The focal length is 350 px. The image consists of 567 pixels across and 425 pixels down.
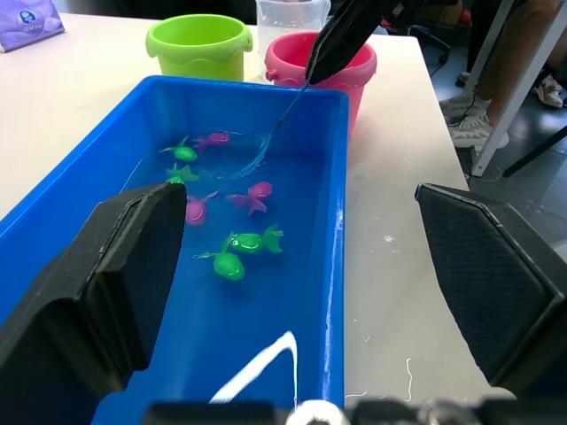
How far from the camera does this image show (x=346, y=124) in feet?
0.85

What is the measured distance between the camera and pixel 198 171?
32.7cm

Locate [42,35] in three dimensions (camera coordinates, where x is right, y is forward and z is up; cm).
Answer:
(-41.2, 59.6, 30.9)

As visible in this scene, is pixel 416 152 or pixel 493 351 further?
pixel 416 152

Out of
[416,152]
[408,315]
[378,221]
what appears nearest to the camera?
[408,315]

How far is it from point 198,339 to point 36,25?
0.65 meters

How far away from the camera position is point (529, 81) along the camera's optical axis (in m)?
1.14

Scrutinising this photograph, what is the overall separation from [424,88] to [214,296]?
0.42m

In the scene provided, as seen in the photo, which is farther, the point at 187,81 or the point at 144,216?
the point at 187,81

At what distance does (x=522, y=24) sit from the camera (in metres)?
1.19

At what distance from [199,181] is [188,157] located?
0.113 ft

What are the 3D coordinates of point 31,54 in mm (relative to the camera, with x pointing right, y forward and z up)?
(-405, 559, 259)

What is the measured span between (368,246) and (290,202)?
7.3 centimetres

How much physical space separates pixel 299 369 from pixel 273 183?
162 millimetres

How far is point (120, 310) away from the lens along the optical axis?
0.06 m

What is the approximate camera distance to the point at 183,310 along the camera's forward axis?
0.23 meters

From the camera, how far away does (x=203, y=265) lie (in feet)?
0.82

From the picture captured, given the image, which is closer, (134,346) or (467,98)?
(134,346)

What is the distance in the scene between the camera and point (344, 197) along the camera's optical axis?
0.700 feet

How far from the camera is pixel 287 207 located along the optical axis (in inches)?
11.38

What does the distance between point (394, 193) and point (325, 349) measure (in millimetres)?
216

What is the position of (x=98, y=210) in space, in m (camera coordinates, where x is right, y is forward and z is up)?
(-0.037, 0.070, 0.001)

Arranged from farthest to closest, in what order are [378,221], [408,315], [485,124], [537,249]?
[485,124] → [378,221] → [408,315] → [537,249]
